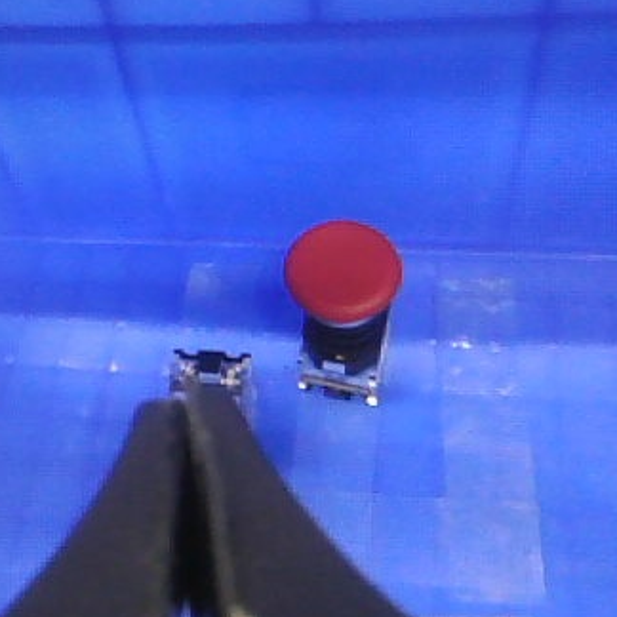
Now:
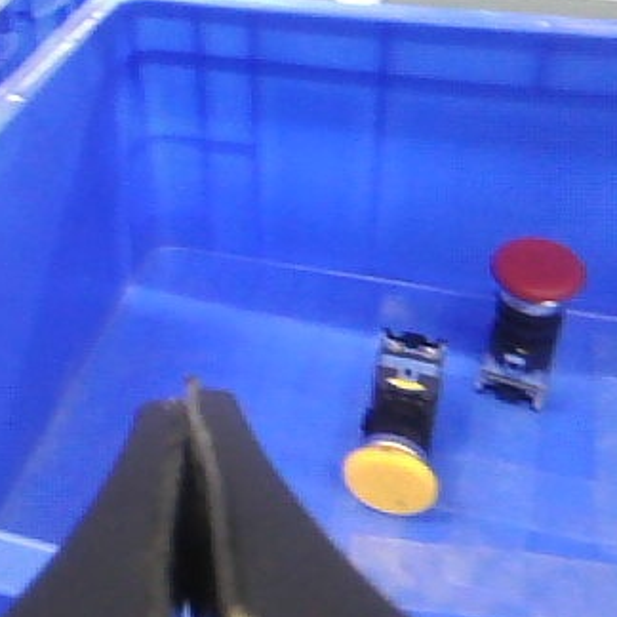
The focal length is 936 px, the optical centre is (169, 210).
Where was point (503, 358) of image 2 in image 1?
[321, 364]
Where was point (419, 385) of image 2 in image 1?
hidden
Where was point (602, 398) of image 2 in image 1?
[450, 375]
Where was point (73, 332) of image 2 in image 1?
out of view
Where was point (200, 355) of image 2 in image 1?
out of view
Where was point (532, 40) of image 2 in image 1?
out of view
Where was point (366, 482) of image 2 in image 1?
hidden
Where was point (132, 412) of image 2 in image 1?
out of view
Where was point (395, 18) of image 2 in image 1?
out of view
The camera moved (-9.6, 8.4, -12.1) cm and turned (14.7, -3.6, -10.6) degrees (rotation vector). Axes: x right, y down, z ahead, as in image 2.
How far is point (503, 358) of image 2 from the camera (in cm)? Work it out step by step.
Match in image 1: (321, 364)
Lens distortion: small
Without the rotation = (321, 364) rotated by (-14.7, 3.6, 10.6) degrees = (340, 665)
Disparity in y = 665 - 358 = 307 px
Pixels from centre = 665 - 210 = 455 px
Depth = (focal length * move down - pixels from centre * move ahead) / disparity = (936 * 8.4 - 455 * (-12.1)) / 307 = (7862.4 - (-5505.5)) / 307 = 13367.9 / 307 = 43.5 cm
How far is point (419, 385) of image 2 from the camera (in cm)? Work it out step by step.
Match in image 1: hidden, so can't triangulate
Depth: about 40.9 cm
